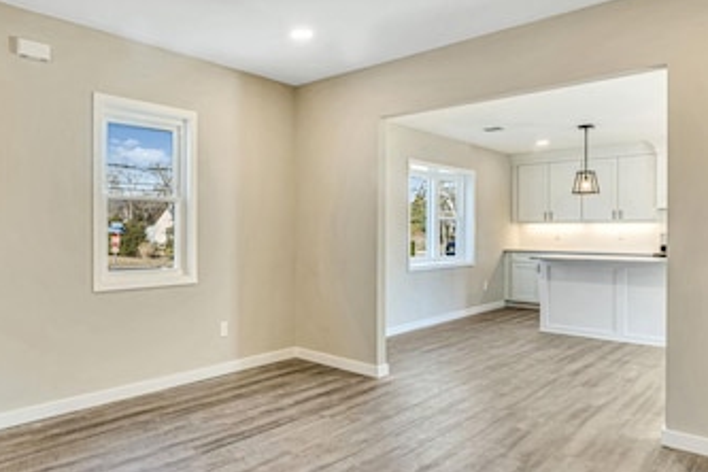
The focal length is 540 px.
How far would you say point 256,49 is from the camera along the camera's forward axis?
13.5 ft

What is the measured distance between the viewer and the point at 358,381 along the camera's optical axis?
456 centimetres

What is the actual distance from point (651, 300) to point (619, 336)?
516 millimetres

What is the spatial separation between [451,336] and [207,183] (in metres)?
3.60

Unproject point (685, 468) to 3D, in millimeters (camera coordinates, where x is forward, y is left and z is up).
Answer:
(3150, -1690, -1215)

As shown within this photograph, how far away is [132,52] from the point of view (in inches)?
151

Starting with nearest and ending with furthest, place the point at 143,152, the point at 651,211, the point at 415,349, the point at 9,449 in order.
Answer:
the point at 9,449 → the point at 143,152 → the point at 415,349 → the point at 651,211

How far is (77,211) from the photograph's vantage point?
3.51 m

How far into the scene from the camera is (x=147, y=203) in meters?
4.10

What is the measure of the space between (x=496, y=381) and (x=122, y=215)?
3.31 metres

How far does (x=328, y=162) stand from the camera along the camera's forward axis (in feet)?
16.3

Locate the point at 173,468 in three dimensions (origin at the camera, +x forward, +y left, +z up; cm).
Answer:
(277, 97, -122)

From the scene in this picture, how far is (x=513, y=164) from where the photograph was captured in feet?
30.7

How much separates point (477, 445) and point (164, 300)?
7.95ft

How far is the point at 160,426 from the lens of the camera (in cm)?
333

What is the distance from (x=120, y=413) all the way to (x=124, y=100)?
2.21 metres

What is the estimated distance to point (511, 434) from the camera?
3.54 meters

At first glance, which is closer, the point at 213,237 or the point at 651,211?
the point at 213,237

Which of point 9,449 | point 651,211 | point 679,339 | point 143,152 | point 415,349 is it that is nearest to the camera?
point 9,449

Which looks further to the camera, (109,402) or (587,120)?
(587,120)

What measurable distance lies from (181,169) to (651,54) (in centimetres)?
326

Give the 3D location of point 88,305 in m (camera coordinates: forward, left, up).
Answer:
(3.58, 1.88, -0.48)

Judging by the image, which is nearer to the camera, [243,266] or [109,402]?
[109,402]
